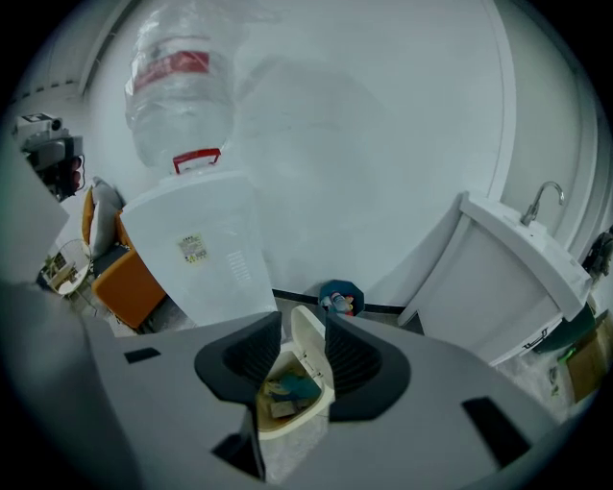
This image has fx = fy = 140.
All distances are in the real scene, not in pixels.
spatial distance the point at x=384, y=187 to the point at x=286, y=222 = 40 cm.
spatial distance the point at x=255, y=298 to the point at x=195, y=243 = 26 cm.
spatial distance the point at x=283, y=309 to the point at x=273, y=258 = 37 cm.
depth reading for the point at x=384, y=187 = 45 cm.
the point at x=195, y=243 depth (from camera) = 27 cm.
farther one between the point at x=255, y=298 and the point at x=286, y=222 = The point at x=286, y=222.
the point at x=273, y=258 camera depth = 73 cm.
the point at x=283, y=309 distance from lens = 88 cm.
